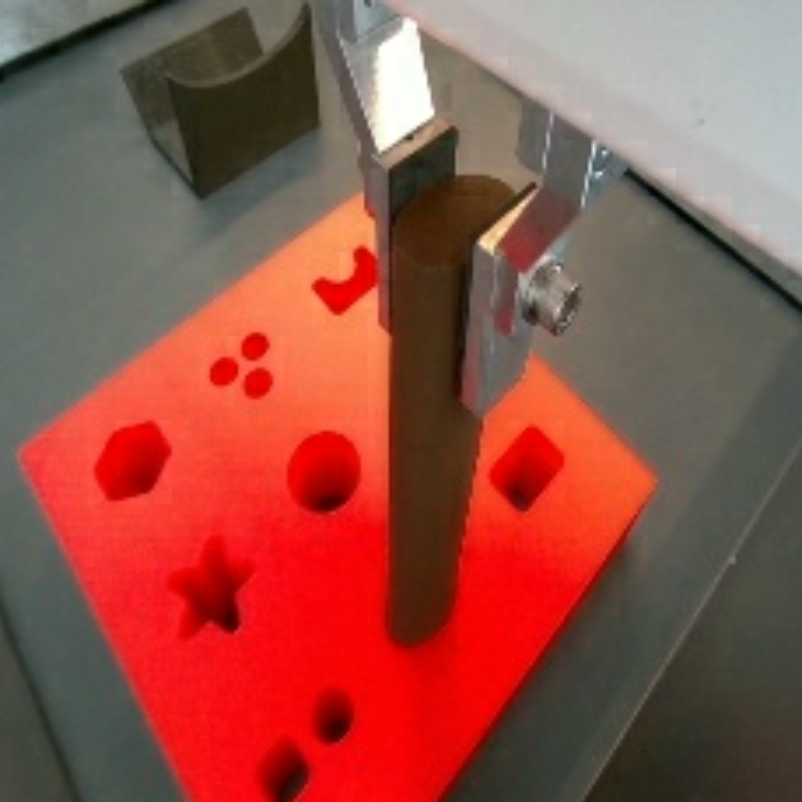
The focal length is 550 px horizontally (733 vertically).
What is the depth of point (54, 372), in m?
0.356
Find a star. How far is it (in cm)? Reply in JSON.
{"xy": [215, 586], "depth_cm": 26.3}
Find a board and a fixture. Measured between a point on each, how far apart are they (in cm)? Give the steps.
Board: pixel (117, 562), depth ~ 24.9 cm
Fixture: pixel (229, 106), depth ~ 41.0 cm
Offset across the image ~ 23.3 cm
Depth offset = 41.0 - 24.9 = 16.1 cm
Straight-line distance = sqrt(offset across the image**2 + depth offset**2) = sqrt(23.3**2 + 16.1**2) = 28.3 cm
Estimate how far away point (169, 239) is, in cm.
41.2
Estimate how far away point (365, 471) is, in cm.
27.3
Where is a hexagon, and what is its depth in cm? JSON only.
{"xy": [131, 457], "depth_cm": 28.8}
